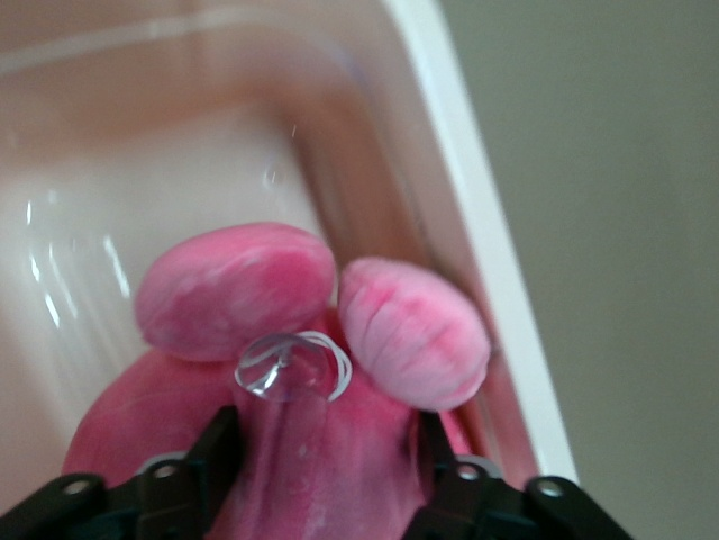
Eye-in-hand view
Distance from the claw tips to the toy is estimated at 0.03m.
